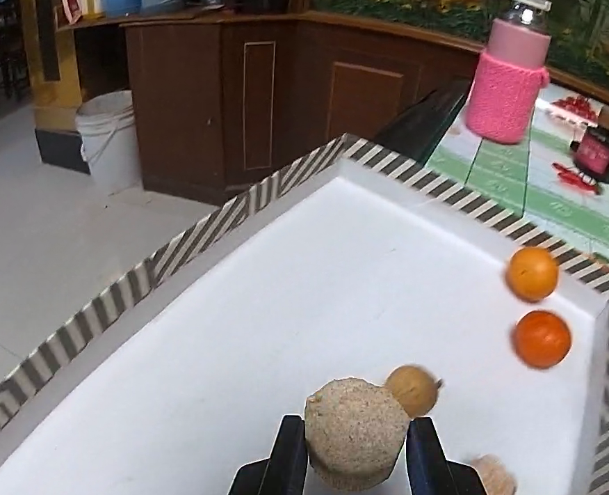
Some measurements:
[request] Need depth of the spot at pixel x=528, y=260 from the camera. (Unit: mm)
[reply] 238 mm
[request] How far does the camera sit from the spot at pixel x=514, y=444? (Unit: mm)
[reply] 169 mm
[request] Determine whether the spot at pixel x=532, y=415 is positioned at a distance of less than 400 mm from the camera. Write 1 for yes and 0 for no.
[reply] 1
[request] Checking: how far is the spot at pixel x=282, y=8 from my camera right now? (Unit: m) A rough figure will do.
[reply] 1.25 m
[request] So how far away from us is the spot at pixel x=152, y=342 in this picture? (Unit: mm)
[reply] 193 mm
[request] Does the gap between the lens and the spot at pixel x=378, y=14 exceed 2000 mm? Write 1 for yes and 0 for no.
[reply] 0
